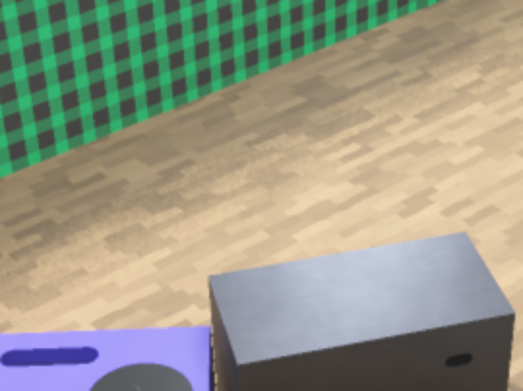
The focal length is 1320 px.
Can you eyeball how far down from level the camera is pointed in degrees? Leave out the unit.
34
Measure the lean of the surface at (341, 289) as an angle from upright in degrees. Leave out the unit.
90
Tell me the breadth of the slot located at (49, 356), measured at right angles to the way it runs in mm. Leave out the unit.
13
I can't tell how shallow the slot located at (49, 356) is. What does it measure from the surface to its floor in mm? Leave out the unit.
9
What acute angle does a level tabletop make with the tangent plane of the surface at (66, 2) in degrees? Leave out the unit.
90
